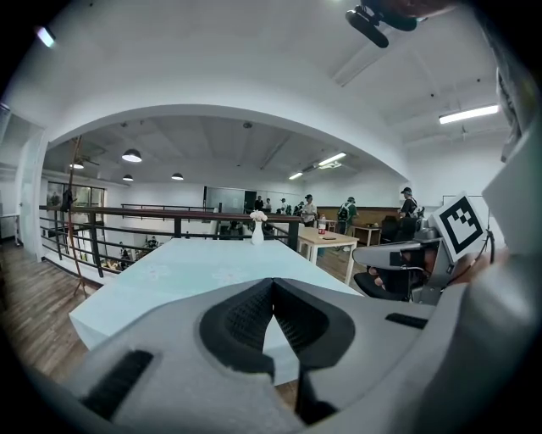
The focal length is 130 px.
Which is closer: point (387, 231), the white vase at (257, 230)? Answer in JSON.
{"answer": "white vase at (257, 230)"}
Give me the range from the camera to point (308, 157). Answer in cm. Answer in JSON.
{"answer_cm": 494.2}
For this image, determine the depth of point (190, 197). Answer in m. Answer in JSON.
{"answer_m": 5.381}
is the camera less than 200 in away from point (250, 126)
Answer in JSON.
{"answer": true}
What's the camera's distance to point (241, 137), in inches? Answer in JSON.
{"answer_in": 158.1}
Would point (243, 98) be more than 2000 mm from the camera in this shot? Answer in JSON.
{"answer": false}
